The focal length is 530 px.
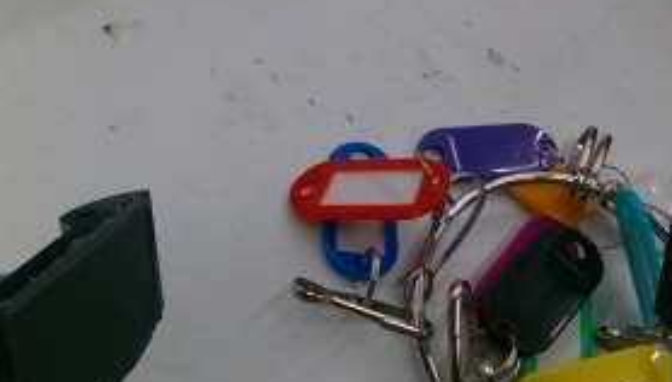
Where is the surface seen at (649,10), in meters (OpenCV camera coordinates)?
(0.155, -0.089, 0.252)

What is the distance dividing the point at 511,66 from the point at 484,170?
6.4cm

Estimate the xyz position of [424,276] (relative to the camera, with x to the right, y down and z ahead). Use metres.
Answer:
(0.024, 0.024, 0.145)

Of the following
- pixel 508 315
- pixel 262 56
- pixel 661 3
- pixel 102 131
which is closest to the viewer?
pixel 508 315

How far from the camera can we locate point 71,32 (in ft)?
0.587

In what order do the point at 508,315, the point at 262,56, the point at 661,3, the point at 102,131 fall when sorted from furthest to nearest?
the point at 661,3, the point at 262,56, the point at 102,131, the point at 508,315

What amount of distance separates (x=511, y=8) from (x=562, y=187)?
10.5cm

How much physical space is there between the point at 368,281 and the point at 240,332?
36 mm

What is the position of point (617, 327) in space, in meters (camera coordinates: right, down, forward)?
(0.083, 0.040, 0.152)

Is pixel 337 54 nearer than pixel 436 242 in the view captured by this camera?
No

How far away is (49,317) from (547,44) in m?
0.217

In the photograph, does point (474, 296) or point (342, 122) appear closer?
point (474, 296)

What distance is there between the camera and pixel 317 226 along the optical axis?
15.5 cm

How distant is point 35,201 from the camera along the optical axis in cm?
14.5

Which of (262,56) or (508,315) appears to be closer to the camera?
(508,315)

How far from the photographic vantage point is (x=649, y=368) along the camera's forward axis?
128 mm

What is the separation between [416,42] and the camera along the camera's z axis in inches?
8.18

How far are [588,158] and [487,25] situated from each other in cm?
7.9

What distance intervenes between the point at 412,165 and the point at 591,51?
0.436 ft

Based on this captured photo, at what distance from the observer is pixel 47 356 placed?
62 mm

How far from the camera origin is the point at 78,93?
0.545 ft

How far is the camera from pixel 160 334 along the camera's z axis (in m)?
0.131

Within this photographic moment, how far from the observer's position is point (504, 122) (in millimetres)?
191
